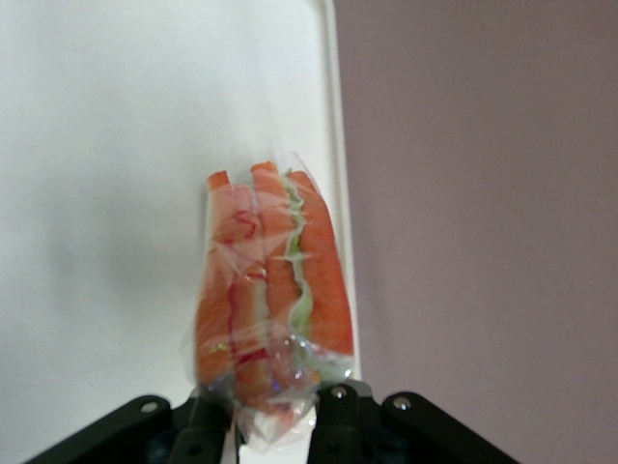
How far away does the surface at column 186, row 308 sit from the point where this was shot? Give it in inches.
8.5 inches
Checking: how far is the surface at column 114, row 429 from my camera right now? Give it in inches.
3.6 inches
Distance of the surface at column 313, row 256 relative to the surface at column 186, row 308? Give it in inches.
4.8 inches
Between the surface at column 365, row 78 and the surface at column 569, row 57, what's the distance? Give it in inches.
6.5 inches
What distance separates the surface at column 63, row 120 from the camera? Give it in inches.
8.2 inches
